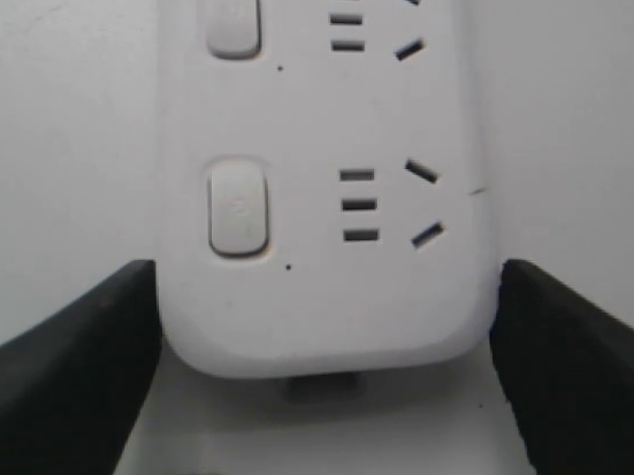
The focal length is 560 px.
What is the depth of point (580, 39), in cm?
17.2
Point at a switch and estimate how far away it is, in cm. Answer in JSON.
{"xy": [237, 186], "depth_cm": 11.4}
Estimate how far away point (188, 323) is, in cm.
10.5
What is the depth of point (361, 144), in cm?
12.0
